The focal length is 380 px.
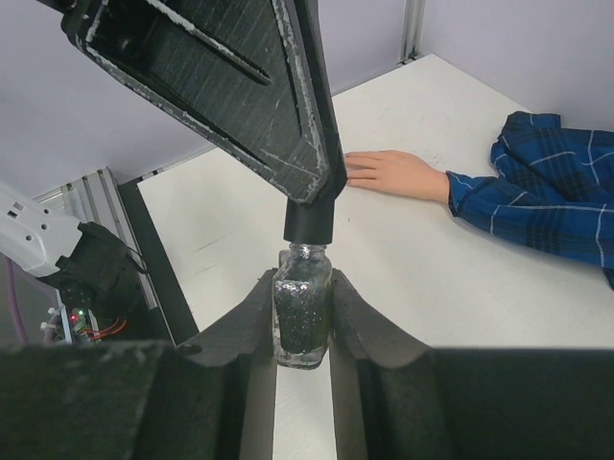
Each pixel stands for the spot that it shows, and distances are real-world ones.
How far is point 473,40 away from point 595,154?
0.341 m

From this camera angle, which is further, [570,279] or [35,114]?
[35,114]

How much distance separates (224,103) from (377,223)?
48.7 cm

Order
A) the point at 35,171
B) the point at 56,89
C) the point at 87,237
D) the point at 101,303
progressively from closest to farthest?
the point at 87,237 → the point at 101,303 → the point at 56,89 → the point at 35,171

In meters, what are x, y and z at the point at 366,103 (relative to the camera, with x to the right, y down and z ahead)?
(0.120, -0.268, 0.761)

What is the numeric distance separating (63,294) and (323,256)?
43.9 cm

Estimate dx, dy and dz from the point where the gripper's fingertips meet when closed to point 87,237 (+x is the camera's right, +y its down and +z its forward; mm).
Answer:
(-249, -15, 273)

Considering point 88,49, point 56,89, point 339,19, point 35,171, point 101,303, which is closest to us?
point 88,49

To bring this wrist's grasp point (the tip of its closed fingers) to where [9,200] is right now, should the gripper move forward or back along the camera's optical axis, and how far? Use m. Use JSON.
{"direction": "forward", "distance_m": 0.213}

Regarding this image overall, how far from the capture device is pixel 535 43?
63.0 cm

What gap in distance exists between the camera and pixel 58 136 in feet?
2.081

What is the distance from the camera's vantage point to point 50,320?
0.526 m

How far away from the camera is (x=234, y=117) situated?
0.362 feet

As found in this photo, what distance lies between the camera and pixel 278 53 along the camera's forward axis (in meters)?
0.105

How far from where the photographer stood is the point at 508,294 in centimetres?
49.0

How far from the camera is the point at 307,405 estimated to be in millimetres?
434

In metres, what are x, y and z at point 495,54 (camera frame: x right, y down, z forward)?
(0.357, -0.344, 0.706)

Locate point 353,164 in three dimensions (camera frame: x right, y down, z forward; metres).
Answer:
(0.077, -0.119, 0.636)

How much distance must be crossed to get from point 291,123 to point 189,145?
0.732 metres

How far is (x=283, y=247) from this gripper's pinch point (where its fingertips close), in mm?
422

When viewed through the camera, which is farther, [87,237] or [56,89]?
[56,89]

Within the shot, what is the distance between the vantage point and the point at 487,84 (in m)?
0.754

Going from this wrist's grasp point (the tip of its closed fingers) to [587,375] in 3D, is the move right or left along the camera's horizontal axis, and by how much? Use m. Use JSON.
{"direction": "right", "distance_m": 0.026}

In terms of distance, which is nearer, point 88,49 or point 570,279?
point 88,49

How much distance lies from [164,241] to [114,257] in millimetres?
157

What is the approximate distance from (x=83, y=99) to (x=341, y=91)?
0.524 m

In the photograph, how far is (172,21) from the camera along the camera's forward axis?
0.106m
